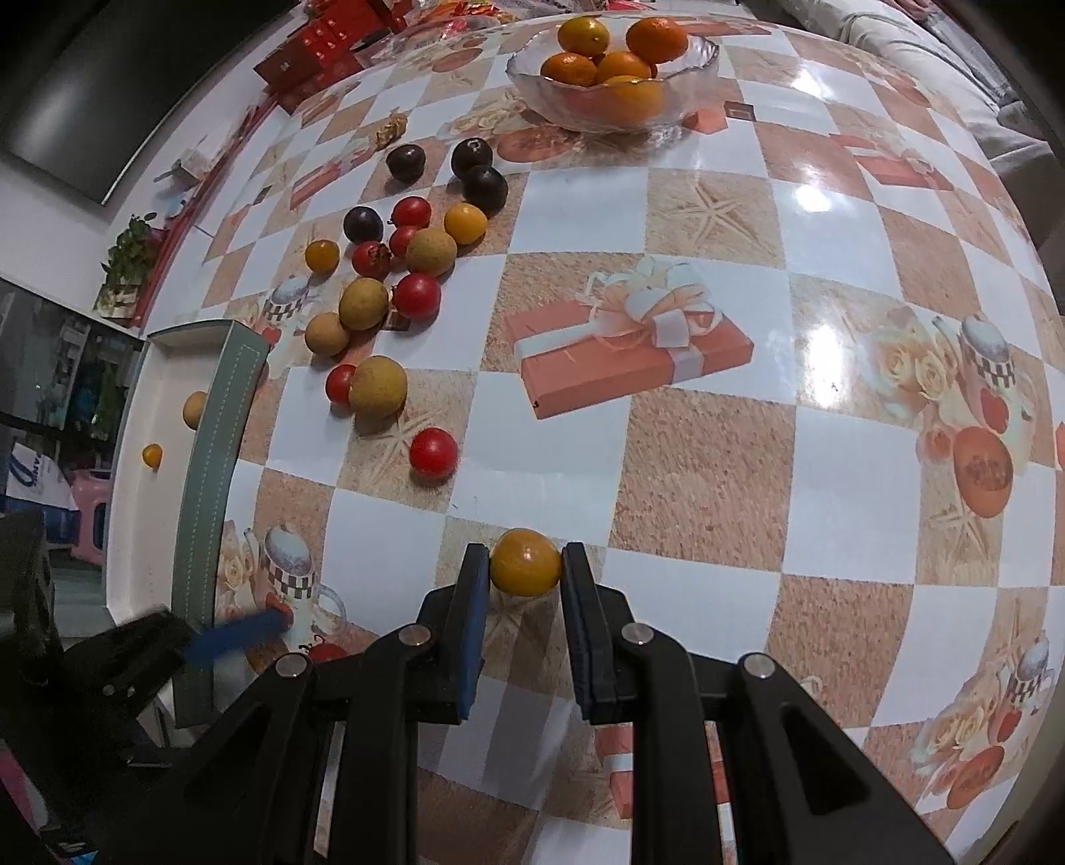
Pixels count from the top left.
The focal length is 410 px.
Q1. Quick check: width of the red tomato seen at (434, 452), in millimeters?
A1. approximately 20 mm

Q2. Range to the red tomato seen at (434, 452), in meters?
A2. approximately 0.159 m

